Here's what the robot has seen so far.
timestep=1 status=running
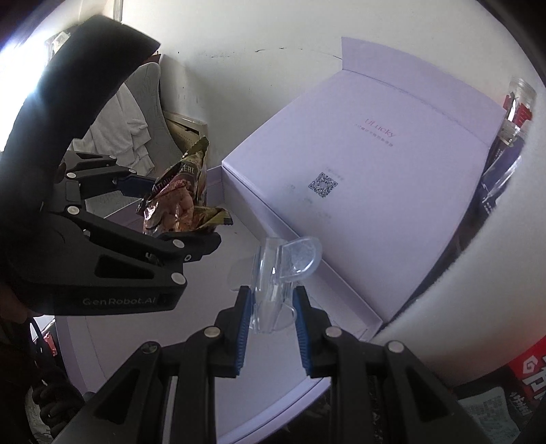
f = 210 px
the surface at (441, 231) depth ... 122 mm
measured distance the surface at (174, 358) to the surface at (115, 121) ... 772 mm
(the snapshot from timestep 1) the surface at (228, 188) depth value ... 230 mm
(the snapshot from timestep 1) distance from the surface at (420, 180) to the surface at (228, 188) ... 197 mm
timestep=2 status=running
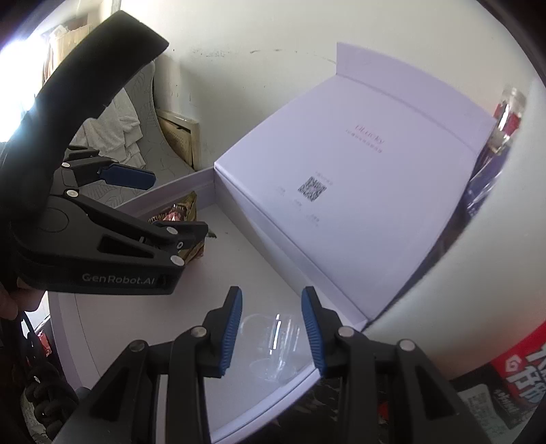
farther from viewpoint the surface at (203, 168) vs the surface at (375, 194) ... the surface at (203, 168)
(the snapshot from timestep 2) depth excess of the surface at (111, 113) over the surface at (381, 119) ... 274 mm
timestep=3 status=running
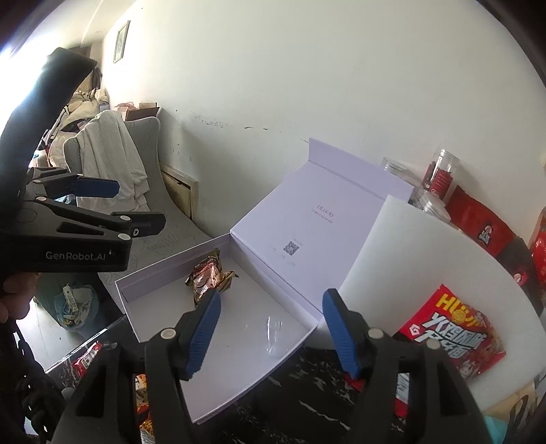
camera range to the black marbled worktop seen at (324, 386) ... 238 mm
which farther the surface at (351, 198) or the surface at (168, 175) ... the surface at (168, 175)
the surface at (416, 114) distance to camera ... 305 mm
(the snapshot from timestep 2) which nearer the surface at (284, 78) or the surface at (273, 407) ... the surface at (273, 407)
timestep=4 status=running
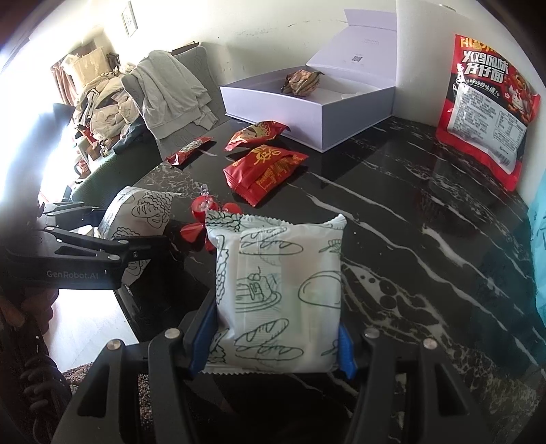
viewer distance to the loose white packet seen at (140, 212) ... 144 mm
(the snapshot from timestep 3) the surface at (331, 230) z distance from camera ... 330 mm
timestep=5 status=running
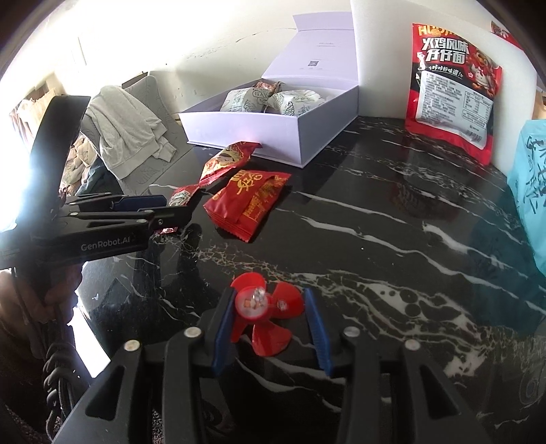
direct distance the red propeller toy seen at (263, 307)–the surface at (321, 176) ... 150 mm
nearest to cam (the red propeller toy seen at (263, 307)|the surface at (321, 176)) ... the red propeller toy seen at (263, 307)
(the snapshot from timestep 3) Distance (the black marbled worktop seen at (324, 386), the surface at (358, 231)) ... 246 mm
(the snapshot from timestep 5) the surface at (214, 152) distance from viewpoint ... 273 mm
